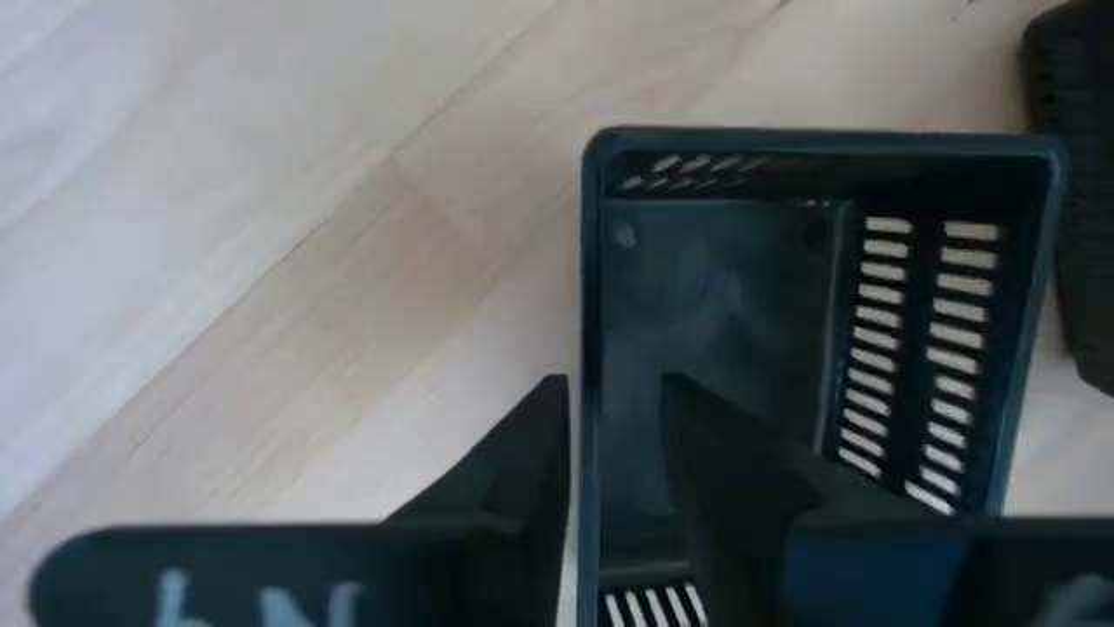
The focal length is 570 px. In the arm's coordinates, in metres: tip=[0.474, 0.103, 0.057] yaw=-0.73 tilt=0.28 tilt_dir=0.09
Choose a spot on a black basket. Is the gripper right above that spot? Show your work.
Black basket: at (818, 262)
Going straight down, the gripper lands at: (600, 398)
Error right in the picture ≈ 0.084 m
Error up in the picture ≈ 0.024 m
Picture right, in the arm's axes = (cos(yaw), sin(yaw)) = (cos(-0.73), sin(-0.73)) = (0.745, -0.667)
Picture up, in the arm's axes = (-sin(yaw), cos(yaw)) = (0.667, 0.745)
Move = error right × picture right + error up × picture up = 0.084 × (0.745, -0.667) + 0.024 × (0.667, 0.745) = (0.079, -0.038) m
Goal = tip + move = (0.474, 0.103) + (0.079, -0.038) = (0.553, 0.065) m
Length of the move = √(0.079² + (-0.038)²) = 0.088 m
Lined up (within 0.02 m)? 0.088 ≥ 0.02, so no
